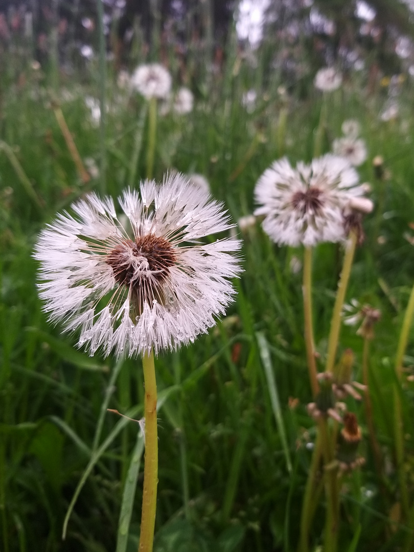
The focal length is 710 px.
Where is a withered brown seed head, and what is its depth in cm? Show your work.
Position in the image: (144, 250)
Endpoints: (110, 266), (174, 252)
Span in the image = sqrt((174 - 110)**2 + (266 - 252)**2) = 66 px
Actual span ~ 1.7 cm
Depth = focal length * actual span / span in the image = 710 * 1.7 / 66 = 18.3 cm
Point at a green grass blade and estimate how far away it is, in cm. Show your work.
Position in the image: (106, 446)
Endpoints: (62, 536), (172, 385)
Span in the image = sqrt((172 - 62)**2 + (536 - 385)**2) = 187 px
Actual span ~ 5.7 cm
Depth = focal length * actual span / span in the image = 710 * 5.7 / 187 = 21.6 cm
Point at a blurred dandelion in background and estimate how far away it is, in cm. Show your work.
Position in the image: (306, 200)
Endpoints: (256, 215), (358, 179)
Span in the image = sqrt((358 - 256)**2 + (215 - 179)**2) = 108 px
Actual span ~ 3.8 cm
Depth = focal length * actual span / span in the image = 710 * 3.8 / 108 = 25.0 cm
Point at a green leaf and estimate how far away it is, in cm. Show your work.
Position in the image: (274, 394)
Endpoints: (259, 331), (290, 473)
Span in the image = sqrt((290 - 259)**2 + (473 - 331)**2) = 145 px
Actual span ~ 4.8 cm
Depth = focal length * actual span / span in the image = 710 * 4.8 / 145 = 23.5 cm
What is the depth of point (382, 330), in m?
0.326
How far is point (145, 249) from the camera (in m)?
0.182
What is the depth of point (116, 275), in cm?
18.1
